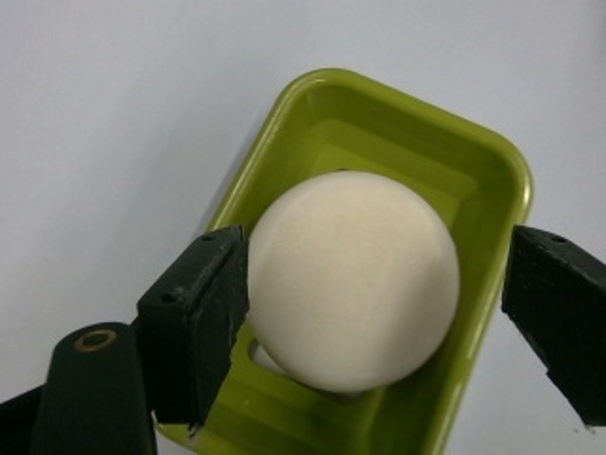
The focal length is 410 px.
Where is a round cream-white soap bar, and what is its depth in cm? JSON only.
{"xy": [353, 260], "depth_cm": 11.5}
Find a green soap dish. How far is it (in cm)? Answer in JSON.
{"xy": [345, 124], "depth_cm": 16.3}
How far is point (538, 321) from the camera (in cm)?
8.7
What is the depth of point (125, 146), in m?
0.174
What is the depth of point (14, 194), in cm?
16.7
